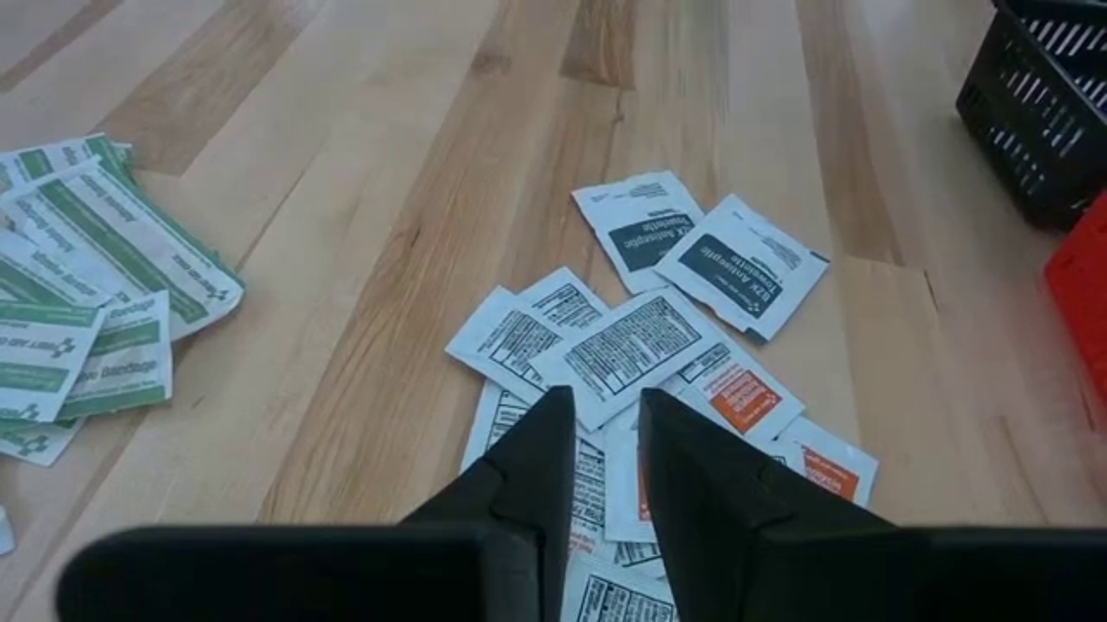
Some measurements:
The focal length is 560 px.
The small pale packet at (839, 467) or the white antiseptic towelette packet at (739, 266), which one's closer?
Answer:
the small pale packet
Determine the physical width of the white antiseptic towelette packet at (739, 266).
Answer:
roughly 49mm
Checking: how far is the black slatted bin from my camera right now?
Answer:
roughly 246mm
What distance separates the black slatted bin at (1031, 102) from the small pale packet at (839, 467)?
Answer:
roughly 199mm
